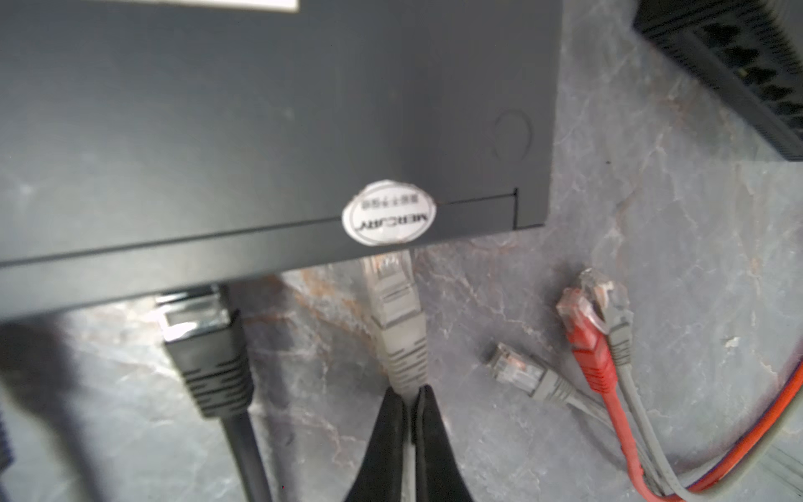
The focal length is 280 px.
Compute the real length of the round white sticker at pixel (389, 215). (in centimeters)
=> 2.0cm
